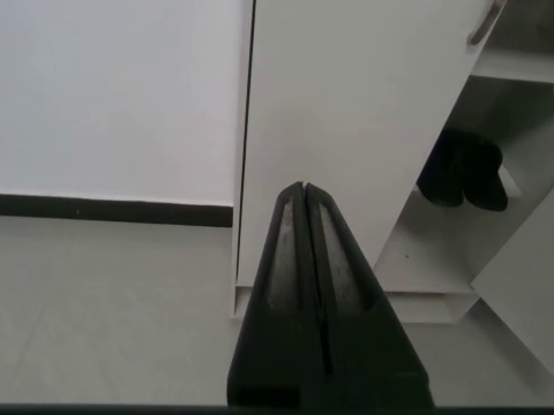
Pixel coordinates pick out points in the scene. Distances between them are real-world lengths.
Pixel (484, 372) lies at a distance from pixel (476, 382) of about 3.0 centimeters.
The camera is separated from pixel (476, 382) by 75.4 centimeters.
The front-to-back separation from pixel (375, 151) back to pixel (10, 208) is 39.9 centimeters.
